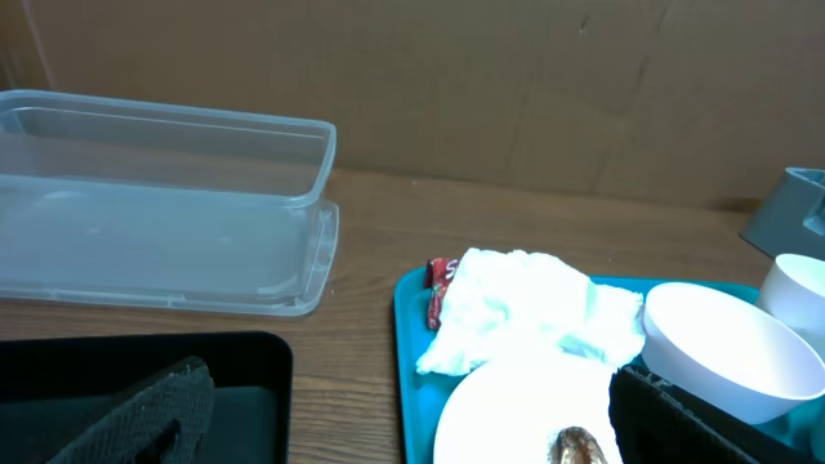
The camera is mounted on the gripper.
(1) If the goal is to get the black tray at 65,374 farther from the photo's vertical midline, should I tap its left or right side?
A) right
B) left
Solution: A
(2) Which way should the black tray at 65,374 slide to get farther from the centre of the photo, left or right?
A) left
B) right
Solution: A
